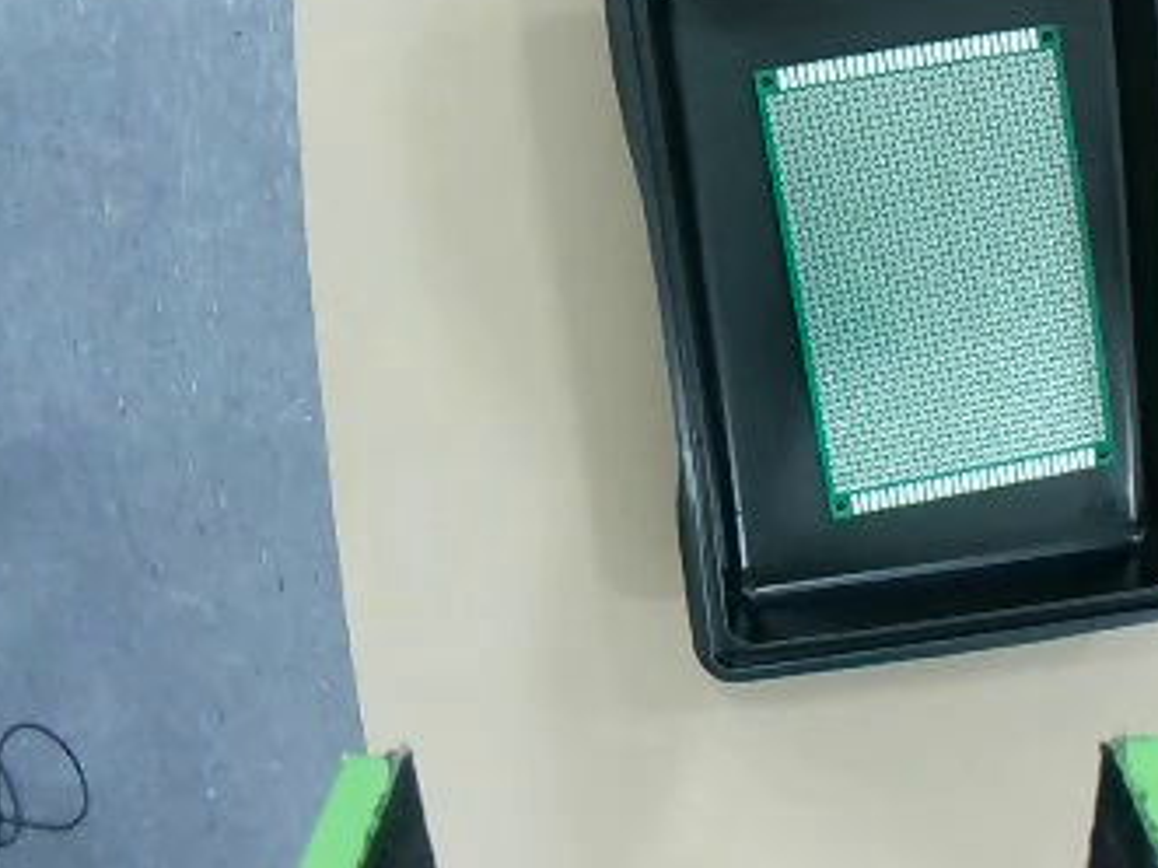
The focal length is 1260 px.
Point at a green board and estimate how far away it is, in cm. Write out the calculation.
Location: (918, 159)
Opposite edges: (905, 48), (980, 487)
Apparent size = sqrt((980 - 905)^2 + (487 - 48)^2) = 445 px
Physical size ≈ 11.8 cm
Distance = focal length * physical size / apparent size = 1260 * 11.8 / 445 = 33.4 cm
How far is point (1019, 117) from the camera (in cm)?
31.7
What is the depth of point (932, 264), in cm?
32.5
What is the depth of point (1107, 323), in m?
0.330
